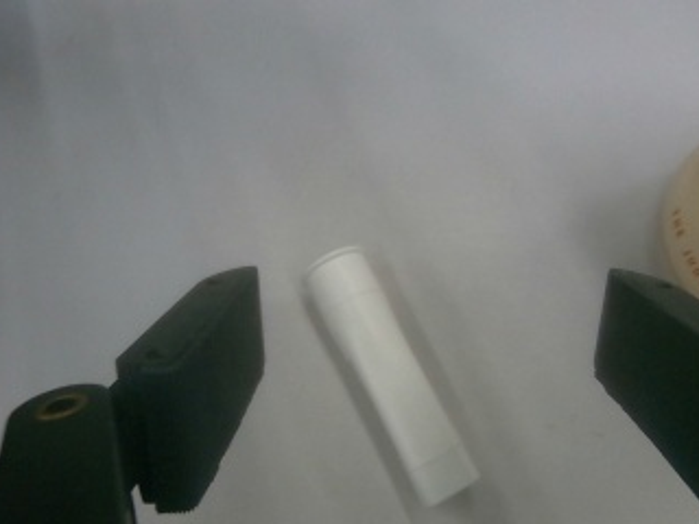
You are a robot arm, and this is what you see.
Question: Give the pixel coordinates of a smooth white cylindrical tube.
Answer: (389, 372)

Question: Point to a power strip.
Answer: Not in the image.

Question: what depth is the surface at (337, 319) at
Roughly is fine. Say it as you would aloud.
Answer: Seventeen centimetres.

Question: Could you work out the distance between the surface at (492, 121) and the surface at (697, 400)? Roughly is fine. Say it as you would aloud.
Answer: Eighteen centimetres.

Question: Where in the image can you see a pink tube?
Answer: No pink tube in this image.

